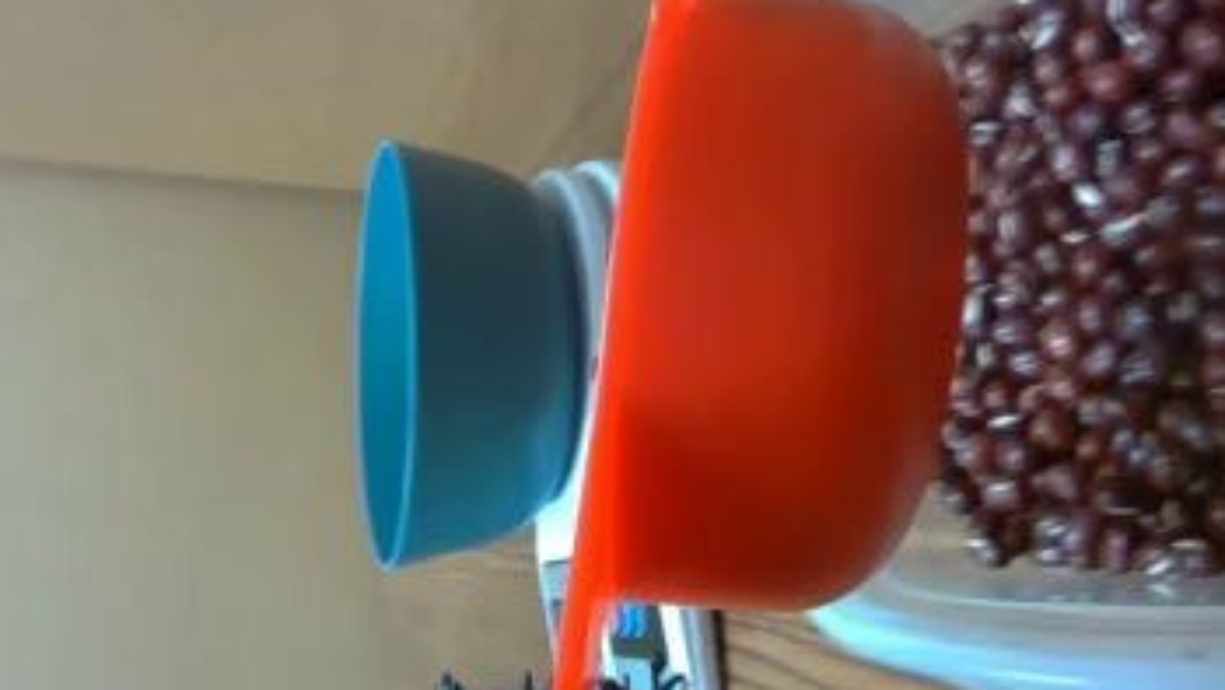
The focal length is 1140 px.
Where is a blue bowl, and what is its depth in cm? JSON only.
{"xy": [474, 345], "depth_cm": 37.7}
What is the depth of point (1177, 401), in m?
0.16
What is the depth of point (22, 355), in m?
1.07
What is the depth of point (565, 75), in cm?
58.1
